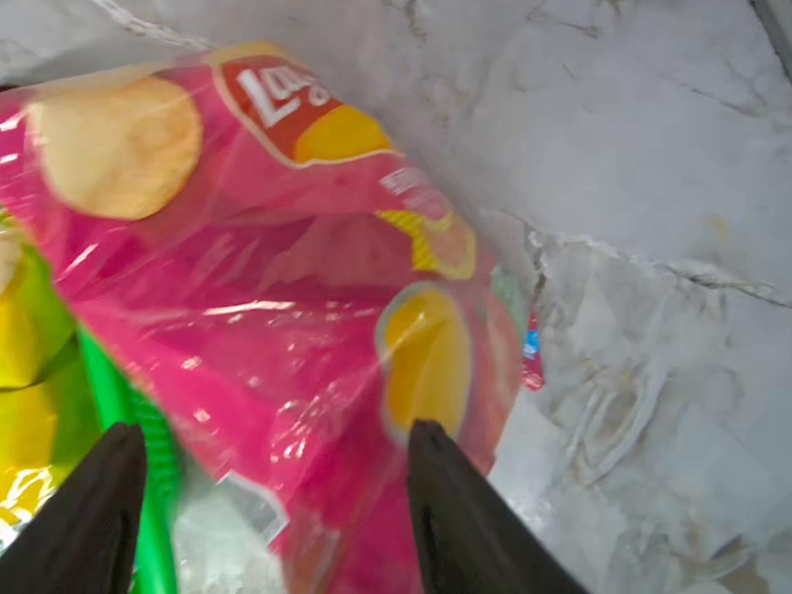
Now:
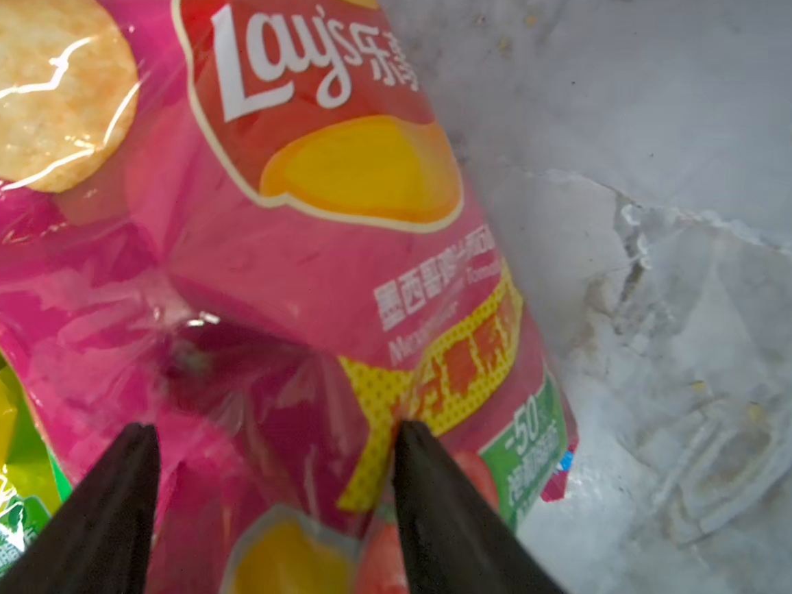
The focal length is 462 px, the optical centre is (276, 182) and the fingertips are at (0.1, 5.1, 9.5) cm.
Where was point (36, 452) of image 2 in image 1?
[75, 450]
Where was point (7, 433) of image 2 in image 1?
[49, 438]
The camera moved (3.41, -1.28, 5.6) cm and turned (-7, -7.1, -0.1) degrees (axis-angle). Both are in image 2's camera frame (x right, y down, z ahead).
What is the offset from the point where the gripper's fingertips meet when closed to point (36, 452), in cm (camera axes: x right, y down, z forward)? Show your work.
Match in image 1: (75, 450)
Lens distortion: small
With the camera's turn undone = (75, 450) rotated by (7, 7.1, 0.1) degrees = (149, 370)
Parallax in x = 149 - 36 = 113 px
Pixels from centre = 149 - 276 = -127 px
Depth = (focal length * move right - pixels from centre * move ahead) / parallax = (462 * 3.41 - (-127) * 5.6) / 113 = (1575.42 - (-711.2)) / 113 = 2286.62 / 113 = 20.2 cm
Right of the camera: about -10.5 cm
Down from the camera: about 11.0 cm
Offset = (right, down, depth) - fingertips = (-10.5, 11.0, 20.2) - (0.1, 5.1, 9.5) = (-10.6, 5.9, 10.7) cm
Between the fingers? no
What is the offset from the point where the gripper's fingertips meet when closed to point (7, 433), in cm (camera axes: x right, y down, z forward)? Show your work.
Match in image 1: (49, 438)
Lens distortion: small
With the camera's turn undone = (49, 438) rotated by (7, 7.1, 0.1) degrees = (126, 358)
Parallax in x = 126 - 7 = 119 px
Pixels from centre = 126 - 276 = -150 px
Depth = (focal length * move right - pixels from centre * move ahead) / parallax = (462 * 3.41 - (-150) * 5.6) / 119 = (1575.42 - (-840)) / 119 = 2415.42 / 119 = 20.3 cm
Right of the camera: about -11.9 cm
Down from the camera: about 10.3 cm
Offset = (right, down, depth) - fingertips = (-11.9, 10.3, 20.3) - (0.1, 5.1, 9.5) = (-12.0, 5.2, 10.8) cm
Between the fingers? no
